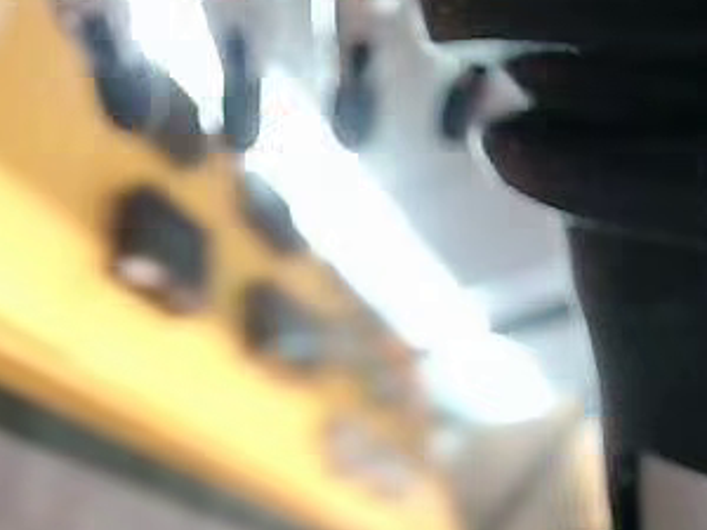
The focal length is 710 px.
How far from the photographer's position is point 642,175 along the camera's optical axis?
0.063m

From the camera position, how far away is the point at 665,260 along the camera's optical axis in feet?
0.234

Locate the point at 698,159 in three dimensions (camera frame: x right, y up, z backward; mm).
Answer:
(26, 8, -59)

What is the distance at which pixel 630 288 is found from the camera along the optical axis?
0.247ft

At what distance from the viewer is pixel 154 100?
0.148m

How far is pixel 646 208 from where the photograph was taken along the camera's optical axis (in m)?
0.064

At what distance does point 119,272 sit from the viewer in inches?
24.02

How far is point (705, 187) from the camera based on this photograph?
0.197ft

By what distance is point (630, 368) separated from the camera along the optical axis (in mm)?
81

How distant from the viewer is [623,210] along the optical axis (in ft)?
0.213
